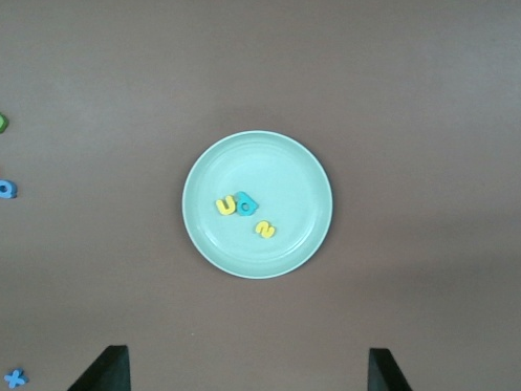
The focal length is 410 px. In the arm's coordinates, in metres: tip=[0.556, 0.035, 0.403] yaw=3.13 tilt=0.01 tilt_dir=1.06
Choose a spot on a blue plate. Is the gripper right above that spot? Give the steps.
Blue plate: pixel (263, 165)
Going straight down, the gripper lands at: (269, 217)
Error right in the image: about -0.007 m
Error up in the image: about 0.073 m
Image right, in the arm's axes = (cos(yaw), sin(yaw)) = (cos(3.13), sin(3.13)) = (-1.000, 0.012)
Image up, in the arm's axes = (-sin(yaw), cos(yaw)) = (-0.012, -1.000)
Move = error right * image right + error up * image up = -0.007 * (-1.000, 0.012) + 0.073 * (-0.012, -1.000) = (0.006, -0.073) m
New position = tip + move = (0.556, 0.035) + (0.006, -0.073) = (0.562, -0.038) m
Length of the move = sqrt(0.006^2 + (-0.073)^2) = 0.073 m
Lined up (within 0.02 m)? 0.073 >= 0.02, so no
